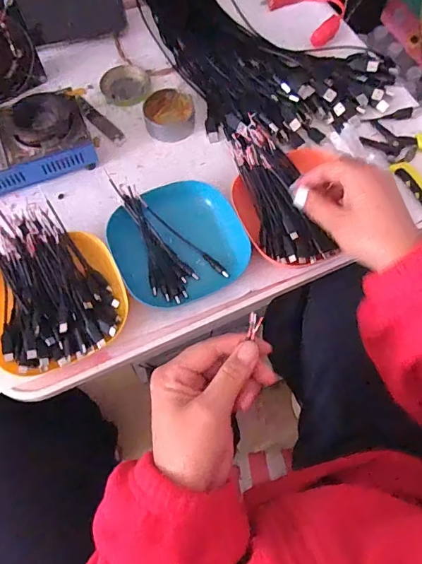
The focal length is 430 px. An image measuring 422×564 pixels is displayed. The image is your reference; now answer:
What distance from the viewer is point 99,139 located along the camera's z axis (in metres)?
0.545

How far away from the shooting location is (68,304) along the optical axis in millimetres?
426

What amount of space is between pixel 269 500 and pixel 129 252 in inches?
10.63

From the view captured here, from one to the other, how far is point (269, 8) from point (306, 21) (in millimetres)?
60

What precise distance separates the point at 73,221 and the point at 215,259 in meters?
0.176

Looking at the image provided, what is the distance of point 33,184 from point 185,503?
0.391m

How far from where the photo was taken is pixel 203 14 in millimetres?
618

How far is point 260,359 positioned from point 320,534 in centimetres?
11.8

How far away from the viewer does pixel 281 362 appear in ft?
2.049

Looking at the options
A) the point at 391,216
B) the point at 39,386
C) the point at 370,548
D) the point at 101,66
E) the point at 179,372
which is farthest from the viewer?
the point at 101,66

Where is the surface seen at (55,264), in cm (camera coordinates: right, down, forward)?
(-15.8, -1.8, 43.8)

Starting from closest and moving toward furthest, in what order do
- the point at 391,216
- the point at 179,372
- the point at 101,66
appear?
the point at 179,372, the point at 391,216, the point at 101,66

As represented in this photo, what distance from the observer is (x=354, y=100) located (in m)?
0.544

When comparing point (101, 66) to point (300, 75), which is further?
point (101, 66)

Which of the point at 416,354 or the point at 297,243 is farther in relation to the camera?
the point at 297,243

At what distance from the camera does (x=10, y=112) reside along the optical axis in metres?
0.498

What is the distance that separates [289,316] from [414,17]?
80.4cm

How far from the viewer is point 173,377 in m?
0.307

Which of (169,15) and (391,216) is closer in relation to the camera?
(391,216)

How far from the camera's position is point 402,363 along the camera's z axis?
373 mm

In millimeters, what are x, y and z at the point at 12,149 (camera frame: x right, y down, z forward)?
(-225, -150, 489)

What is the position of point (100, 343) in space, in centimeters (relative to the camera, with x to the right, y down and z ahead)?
(-10.7, 6.0, 42.0)

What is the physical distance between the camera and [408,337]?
0.353 metres
